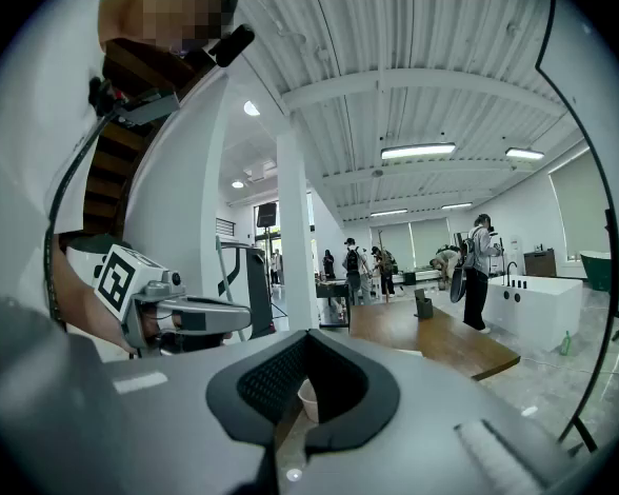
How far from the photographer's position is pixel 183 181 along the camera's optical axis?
0.744m

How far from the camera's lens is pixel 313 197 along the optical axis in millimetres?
5391

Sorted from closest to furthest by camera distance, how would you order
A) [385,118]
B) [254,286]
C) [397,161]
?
[254,286] → [385,118] → [397,161]

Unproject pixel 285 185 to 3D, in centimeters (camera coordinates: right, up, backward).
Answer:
(-23.9, 62.5, -154.5)

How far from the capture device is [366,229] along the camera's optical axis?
4.960m

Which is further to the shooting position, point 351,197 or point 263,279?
point 351,197

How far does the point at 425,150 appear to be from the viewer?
1.755 m

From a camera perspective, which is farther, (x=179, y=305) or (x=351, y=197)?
(x=351, y=197)

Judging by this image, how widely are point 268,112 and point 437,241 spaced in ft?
18.714

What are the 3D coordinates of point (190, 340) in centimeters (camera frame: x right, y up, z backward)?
(-14.4, -11.1, -14.7)

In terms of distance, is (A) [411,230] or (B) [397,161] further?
(A) [411,230]

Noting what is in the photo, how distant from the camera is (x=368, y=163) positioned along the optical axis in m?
2.736

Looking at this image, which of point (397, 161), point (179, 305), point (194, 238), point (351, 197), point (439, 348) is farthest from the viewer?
point (351, 197)

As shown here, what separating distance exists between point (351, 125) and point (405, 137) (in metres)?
0.922

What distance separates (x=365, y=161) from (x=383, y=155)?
0.749 meters

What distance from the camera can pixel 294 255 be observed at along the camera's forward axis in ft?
4.761

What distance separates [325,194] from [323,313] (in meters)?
2.546

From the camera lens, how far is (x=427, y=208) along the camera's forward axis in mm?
4475

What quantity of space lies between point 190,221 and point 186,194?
0.571ft

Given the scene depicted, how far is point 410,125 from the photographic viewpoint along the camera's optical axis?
173.9cm

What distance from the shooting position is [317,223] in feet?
17.337

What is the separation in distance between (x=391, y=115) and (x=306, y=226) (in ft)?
6.261

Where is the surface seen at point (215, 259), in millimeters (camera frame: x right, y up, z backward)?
(-489, -61, -752)
